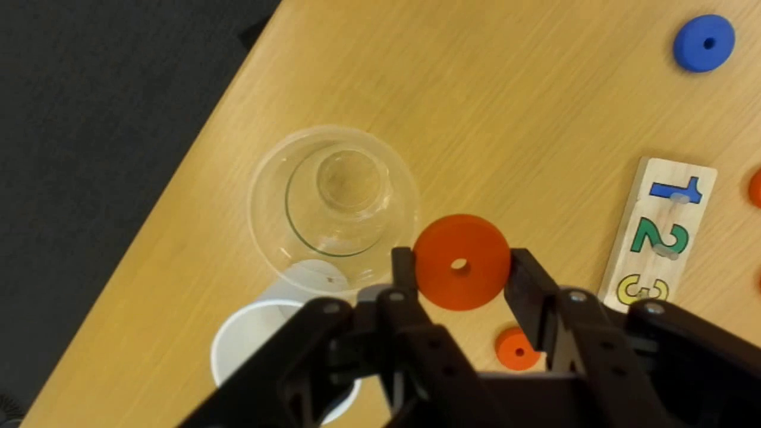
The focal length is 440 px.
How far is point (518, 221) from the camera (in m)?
0.35
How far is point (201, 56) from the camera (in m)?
1.29
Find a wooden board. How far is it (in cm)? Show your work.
Pixel: (672, 186)
Endpoints: (620, 225), (691, 248)
Size in the image = √((691 - 620)² + (248 - 225)²) = 75 px
Physical size ≈ 5.7 cm
Distance = focal length · physical size / size in the image = 440 · 5.7 / 75 = 33.4 cm
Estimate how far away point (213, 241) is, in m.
0.35
